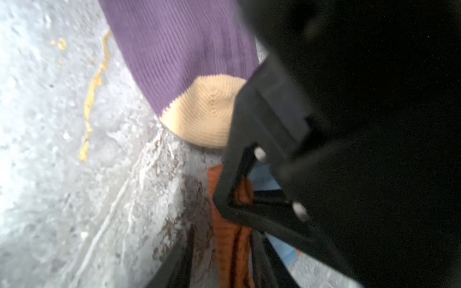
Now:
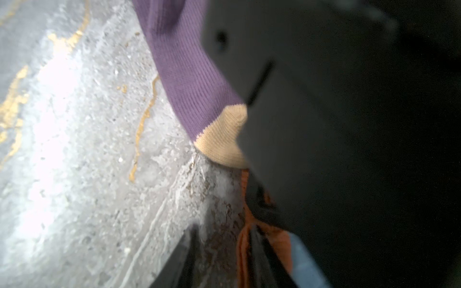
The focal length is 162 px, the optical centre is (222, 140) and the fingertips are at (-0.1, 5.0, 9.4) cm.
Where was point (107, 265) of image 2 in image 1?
[60, 251]
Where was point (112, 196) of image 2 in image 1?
[58, 178]
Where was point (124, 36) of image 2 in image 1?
out of view
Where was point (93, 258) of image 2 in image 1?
[41, 246]
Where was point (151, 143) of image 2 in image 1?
[106, 116]
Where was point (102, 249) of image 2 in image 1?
[52, 236]
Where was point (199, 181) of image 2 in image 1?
[166, 160]
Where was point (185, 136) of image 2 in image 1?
[149, 110]
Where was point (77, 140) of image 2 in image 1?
[0, 111]
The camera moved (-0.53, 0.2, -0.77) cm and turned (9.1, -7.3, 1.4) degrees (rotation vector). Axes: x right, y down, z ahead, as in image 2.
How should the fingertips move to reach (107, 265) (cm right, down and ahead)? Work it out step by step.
Same point in image 1: (60, 251)
Lens distortion: small
With the camera's turn undone = (60, 251) rotated by (-9.1, 7.3, -1.4) degrees = (83, 281)
Shift in x = 83 - 107 = -24 px
Pixels from centre = 83 - 222 = -139 px
Depth = (focal length × move right - pixels from centre × move ahead) / shift = (162 × (-0.53) - (-139) × (-0.77)) / (-24) = (-85.86 - 107.03) / (-24) = -192.89 / (-24) = 8.0 cm
Right of the camera ≈ -5.7 cm
Down from the camera ≈ 5.9 cm
From the fingertips = (right, down, depth) - fingertips = (-5.7, 5.9, 8.0) - (-0.1, 5.0, 9.4) = (-5.6, 0.9, -1.4) cm
Would the fingertips close on that exact spot? no
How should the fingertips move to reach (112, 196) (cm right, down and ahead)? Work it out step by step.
Same point in image 1: (58, 178)
Lens distortion: small
With the camera's turn undone = (58, 178) rotated by (-9.1, 7.3, -1.4) degrees = (90, 204)
Shift in x = 90 - 112 = -22 px
Pixels from centre = 90 - 222 = -132 px
Depth = (focal length × move right - pixels from centre × move ahead) / shift = (162 × (-0.53) - (-132) × (-0.77)) / (-22) = (-85.86 - 101.64) / (-22) = -187.5 / (-22) = 8.5 cm
Right of the camera ≈ -5.8 cm
Down from the camera ≈ 2.8 cm
From the fingertips = (right, down, depth) - fingertips = (-5.8, 2.8, 8.5) - (-0.1, 5.0, 9.4) = (-5.7, -2.2, -0.9) cm
Would the fingertips close on that exact spot? no
